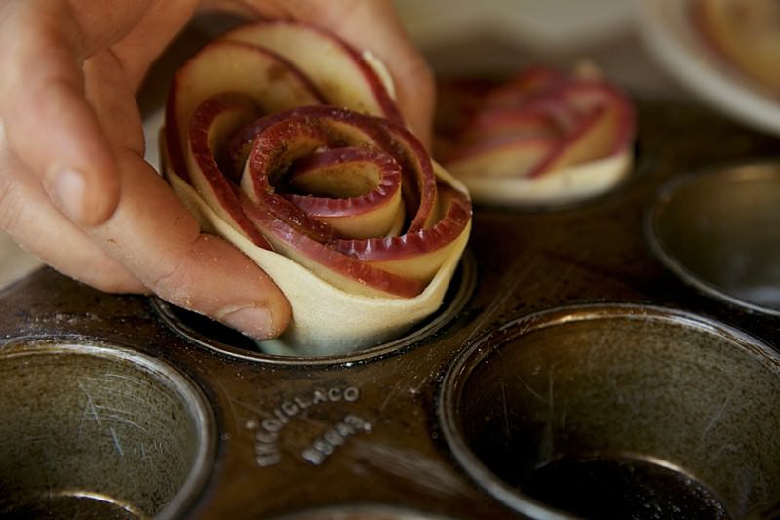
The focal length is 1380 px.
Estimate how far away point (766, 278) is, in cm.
37.3
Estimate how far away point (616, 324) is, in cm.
29.9
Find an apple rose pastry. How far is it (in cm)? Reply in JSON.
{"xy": [314, 181], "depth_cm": 29.0}
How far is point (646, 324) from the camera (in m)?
0.30
